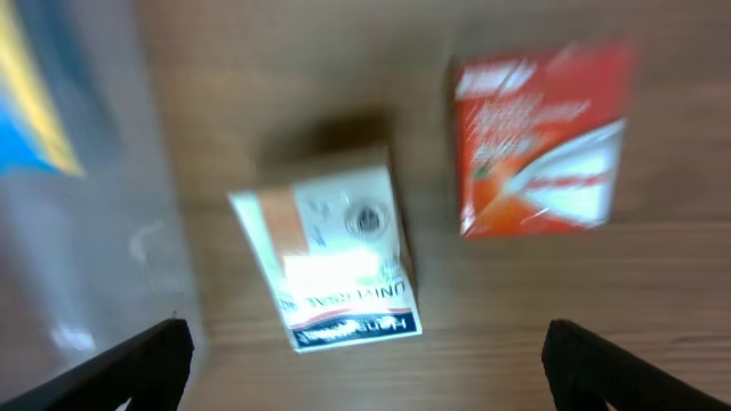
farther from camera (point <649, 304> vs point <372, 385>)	Point <372, 385>
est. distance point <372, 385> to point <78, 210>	9.1 inches
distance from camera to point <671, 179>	7.8 inches
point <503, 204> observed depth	7.0 inches
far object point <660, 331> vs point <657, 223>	Point <660, 331>
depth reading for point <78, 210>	8.8 inches
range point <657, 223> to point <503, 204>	4.2 inches
